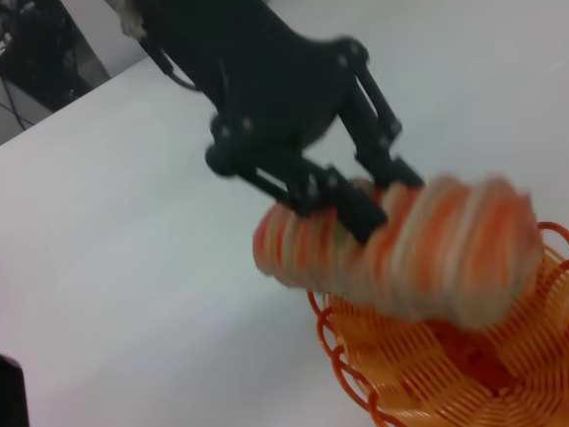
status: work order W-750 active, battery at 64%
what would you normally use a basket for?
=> holding or carrying things
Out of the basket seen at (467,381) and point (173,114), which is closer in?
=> basket seen at (467,381)
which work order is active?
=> the active work order is W-750.
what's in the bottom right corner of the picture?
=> an orange woven basket
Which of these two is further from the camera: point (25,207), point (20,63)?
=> point (20,63)
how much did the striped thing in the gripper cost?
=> can't tell from a photo
